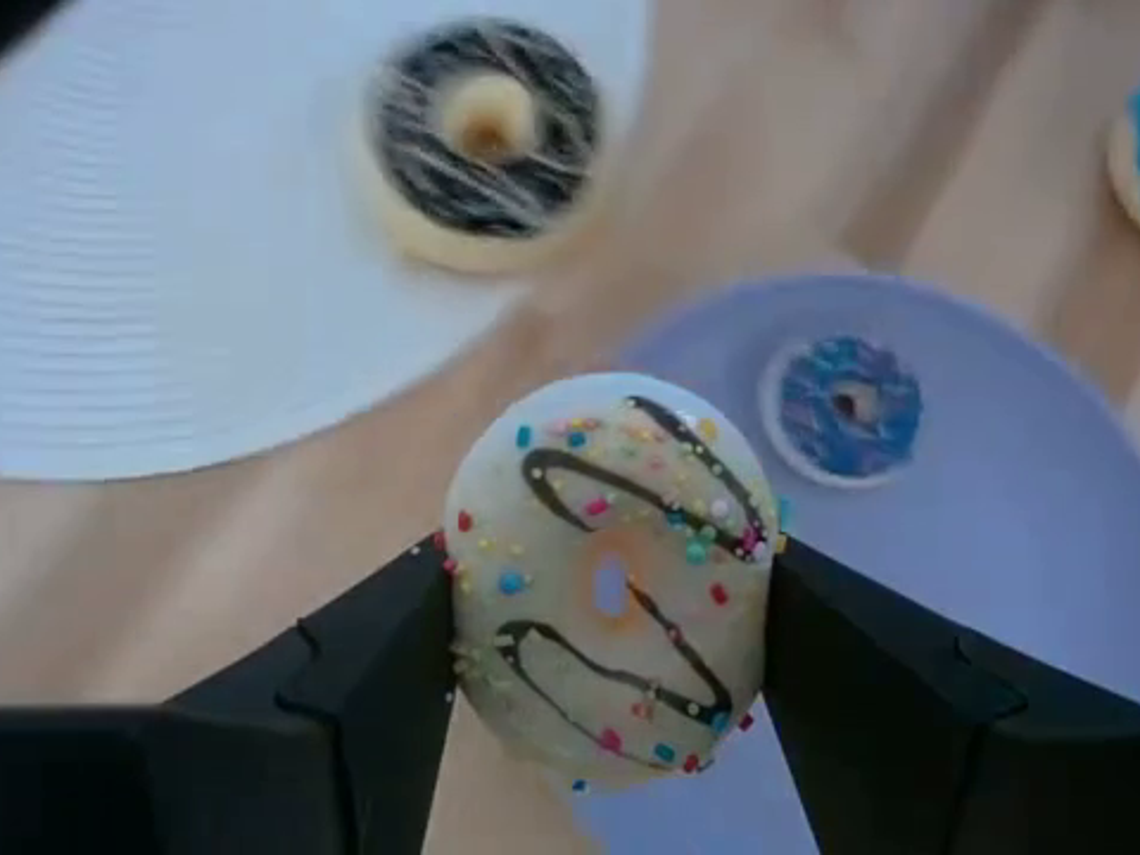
If someone named the wrong side of the blue donut at [844, 404] for the icing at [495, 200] from the camera's view, which side would the error say: right or left? Answer: Right.
If your gaze crosses the photo side to side and lands on the cream donut at [611, 509] earlier than the blue donut at [844, 404], which edge is it heading toward, right or left? Answer: Right.
Of the statements the icing is nearer or the cream donut at [611, 509] is nearer, regarding closeness to the lens, which one holds? Answer: The cream donut is nearer.
